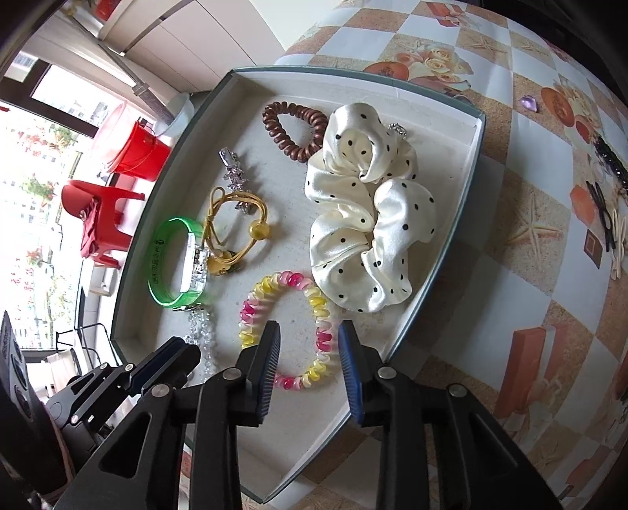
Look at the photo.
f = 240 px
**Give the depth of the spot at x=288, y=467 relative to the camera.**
It's 13.9 cm away.

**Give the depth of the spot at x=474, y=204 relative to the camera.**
It's 11.9 cm away.

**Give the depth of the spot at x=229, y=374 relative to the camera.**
It's 7.3 cm away.

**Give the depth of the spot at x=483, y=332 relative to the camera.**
It's 10.9 cm away.

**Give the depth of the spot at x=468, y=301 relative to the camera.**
It's 11.5 cm away.

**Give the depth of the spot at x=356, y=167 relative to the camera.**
It's 10.1 cm away.

